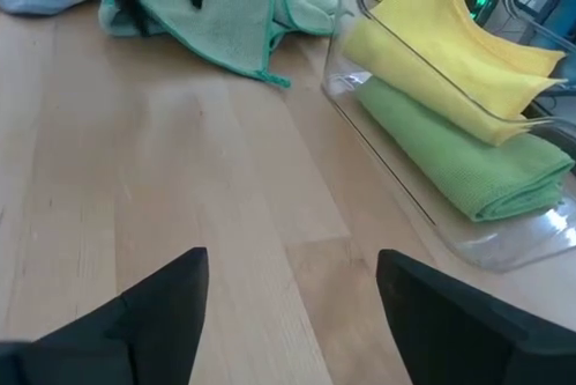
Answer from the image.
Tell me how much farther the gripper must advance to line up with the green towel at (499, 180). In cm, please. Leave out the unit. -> 15.3
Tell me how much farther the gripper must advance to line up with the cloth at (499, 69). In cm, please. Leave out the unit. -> 22.3
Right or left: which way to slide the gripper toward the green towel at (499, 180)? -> right
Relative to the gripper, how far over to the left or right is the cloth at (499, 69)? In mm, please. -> right by 180
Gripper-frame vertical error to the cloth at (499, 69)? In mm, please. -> up by 55
